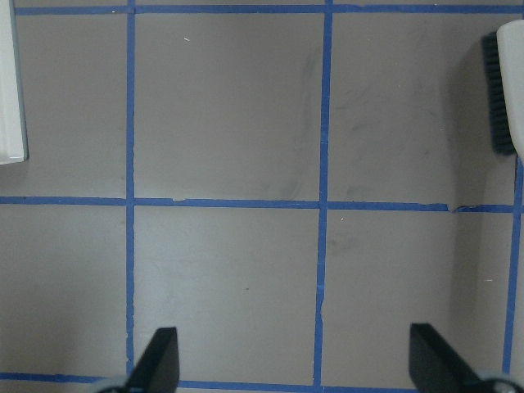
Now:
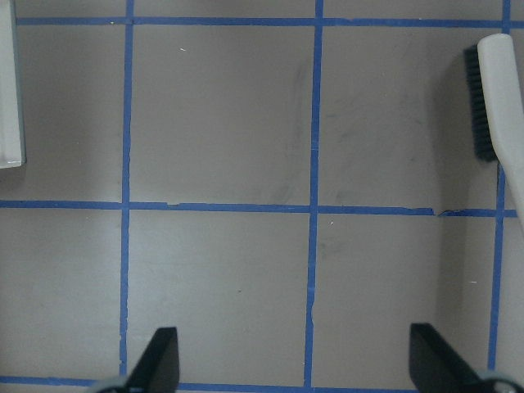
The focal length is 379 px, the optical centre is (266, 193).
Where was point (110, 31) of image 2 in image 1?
[112, 21]
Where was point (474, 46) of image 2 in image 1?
[493, 33]
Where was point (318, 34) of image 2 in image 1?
[327, 22]
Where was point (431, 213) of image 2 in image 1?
[446, 209]
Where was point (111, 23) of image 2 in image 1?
[113, 12]
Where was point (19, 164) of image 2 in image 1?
[21, 159]
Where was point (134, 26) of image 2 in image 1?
[136, 15]
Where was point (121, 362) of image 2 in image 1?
[128, 359]
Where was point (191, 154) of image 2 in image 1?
[197, 148]
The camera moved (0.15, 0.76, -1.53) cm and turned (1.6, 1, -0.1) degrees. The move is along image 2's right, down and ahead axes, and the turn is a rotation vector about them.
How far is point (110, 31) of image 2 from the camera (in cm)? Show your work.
Same point in image 1: (112, 21)
Lens distortion: small
Corrected for the turn = (112, 21) rotated by (-1.6, -1, 0.1) degrees = (106, 32)
Shift in x = 106 - 110 = -4 px, too small to triangulate
Depth by eye ≈ 48.6 cm
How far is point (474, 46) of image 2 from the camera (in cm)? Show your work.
Same point in image 1: (493, 33)
Lens distortion: small
Corrected for the turn = (493, 33) rotated by (-1.6, -1, 0.1) degrees = (482, 47)
Shift in x = 482 - 474 = 8 px, too small to triangulate
Depth by eye ≈ 47.7 cm
